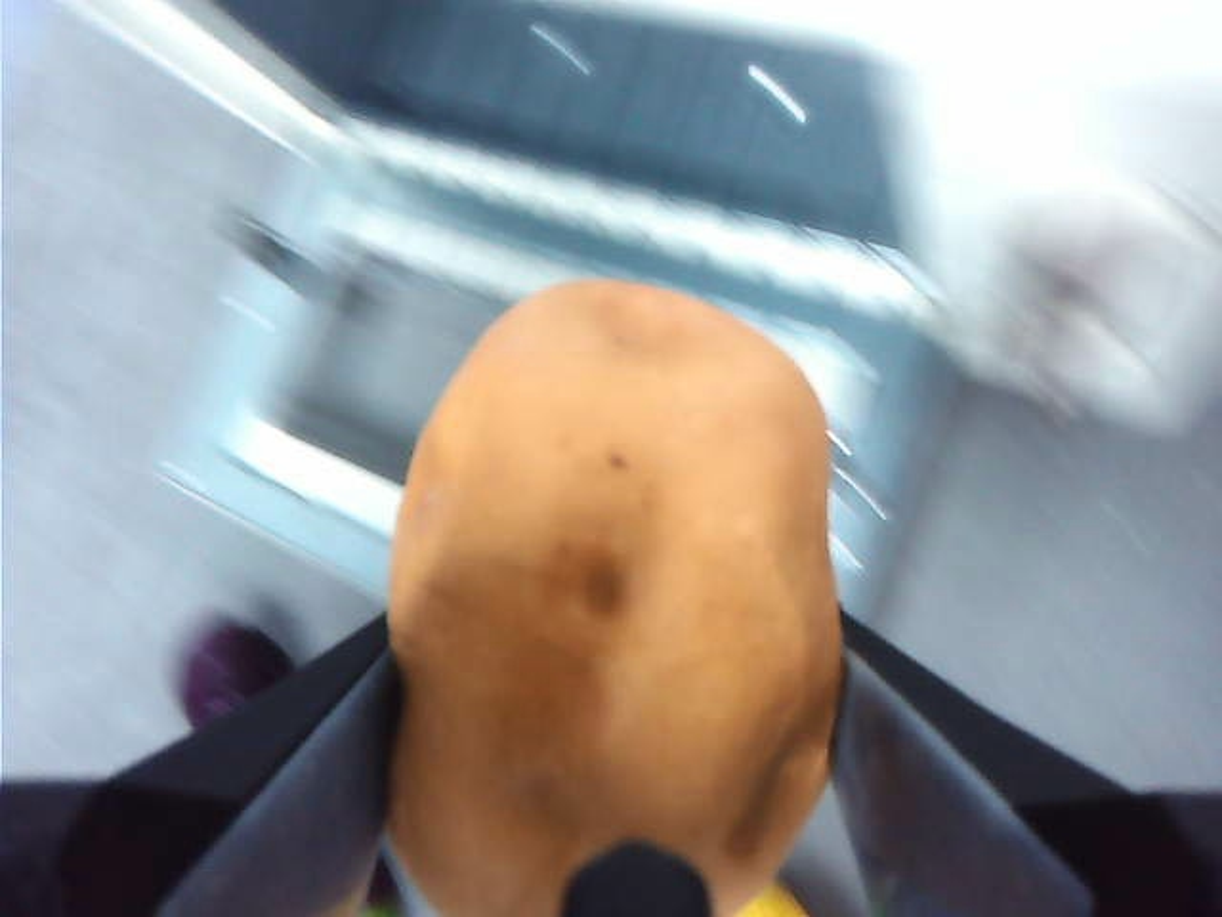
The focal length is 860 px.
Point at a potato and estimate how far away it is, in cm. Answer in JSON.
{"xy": [617, 621], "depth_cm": 8.9}
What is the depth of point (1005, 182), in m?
0.178
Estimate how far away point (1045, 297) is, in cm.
22.1
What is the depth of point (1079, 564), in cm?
29.9
